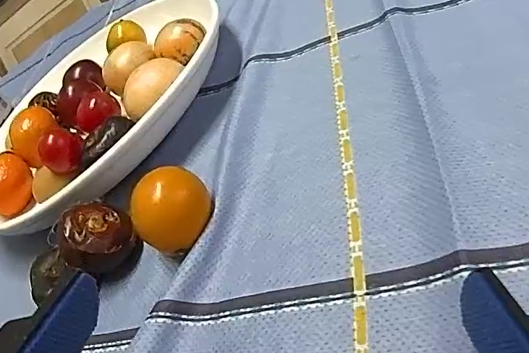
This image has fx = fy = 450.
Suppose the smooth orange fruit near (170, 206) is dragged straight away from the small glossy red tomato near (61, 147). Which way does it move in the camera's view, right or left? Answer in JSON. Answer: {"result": "right"}
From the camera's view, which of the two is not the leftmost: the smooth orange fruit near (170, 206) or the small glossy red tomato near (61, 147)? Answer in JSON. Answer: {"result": "the smooth orange fruit"}
